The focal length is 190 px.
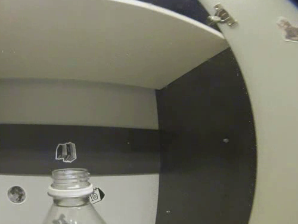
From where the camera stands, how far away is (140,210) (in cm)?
39.1

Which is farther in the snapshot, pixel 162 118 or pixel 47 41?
pixel 162 118

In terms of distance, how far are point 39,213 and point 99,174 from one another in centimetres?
15.7

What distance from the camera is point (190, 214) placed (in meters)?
0.31

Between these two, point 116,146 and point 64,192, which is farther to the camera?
point 116,146

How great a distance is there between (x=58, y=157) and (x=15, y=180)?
0.10 meters

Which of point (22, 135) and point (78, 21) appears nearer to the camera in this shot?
point (78, 21)

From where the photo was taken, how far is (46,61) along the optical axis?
29.3 centimetres

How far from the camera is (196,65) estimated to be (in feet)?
1.20

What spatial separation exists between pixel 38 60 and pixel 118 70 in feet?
0.50

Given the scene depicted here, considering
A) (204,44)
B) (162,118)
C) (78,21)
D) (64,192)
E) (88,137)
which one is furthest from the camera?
(162,118)

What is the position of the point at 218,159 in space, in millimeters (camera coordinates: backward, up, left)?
(-294, -78, -118)

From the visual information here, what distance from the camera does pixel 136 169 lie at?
0.41 meters

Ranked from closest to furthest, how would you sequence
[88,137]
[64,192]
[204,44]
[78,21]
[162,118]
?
[64,192] < [78,21] < [204,44] < [88,137] < [162,118]

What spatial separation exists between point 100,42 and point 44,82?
6.97 inches

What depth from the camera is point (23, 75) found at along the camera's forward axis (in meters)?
0.32

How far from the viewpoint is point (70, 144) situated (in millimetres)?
352

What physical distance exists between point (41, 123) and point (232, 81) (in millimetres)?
359

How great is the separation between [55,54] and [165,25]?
18.0 cm

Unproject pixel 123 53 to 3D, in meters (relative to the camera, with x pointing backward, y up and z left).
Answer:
(-0.312, 0.112, 0.035)

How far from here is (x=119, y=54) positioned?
0.31 m

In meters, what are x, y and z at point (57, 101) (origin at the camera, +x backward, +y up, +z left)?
(-0.363, 0.030, 0.184)

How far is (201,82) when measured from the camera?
1.161 feet
